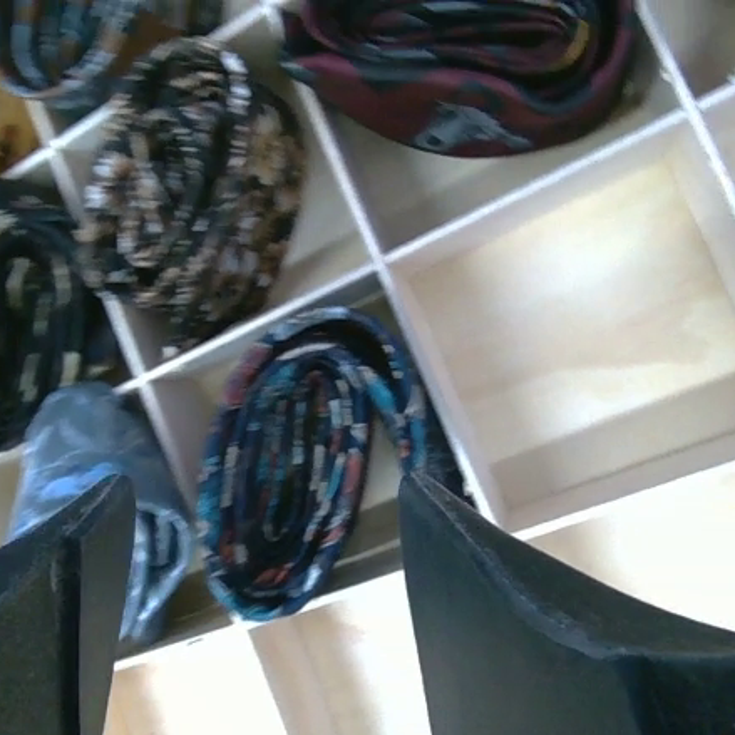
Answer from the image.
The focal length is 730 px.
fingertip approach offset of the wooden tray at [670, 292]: 12.4 centimeters
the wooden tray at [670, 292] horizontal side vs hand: Right
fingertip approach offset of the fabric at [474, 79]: 14.0 centimeters
